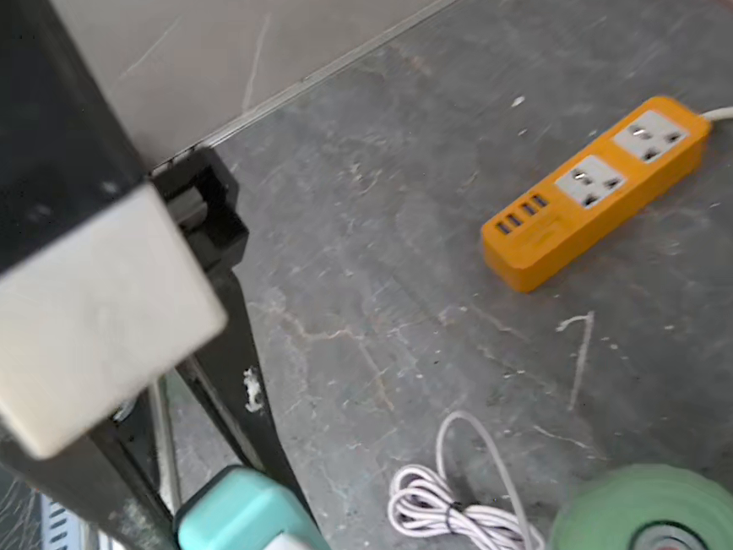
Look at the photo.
the spot at pixel x=511, y=84 vs the spot at pixel x=574, y=351 depth delta (centimeters) = 14.1
camera depth of the spot at pixel x=670, y=33 (centimeters) = 51.8
the spot at pixel x=289, y=39 camera distance (centimeters) = 66.0
the spot at pixel x=574, y=351–the spot at pixel x=670, y=33 distance (centimeters) = 27.9
the spot at pixel x=18, y=335 distance to camera (centimeters) = 6.2
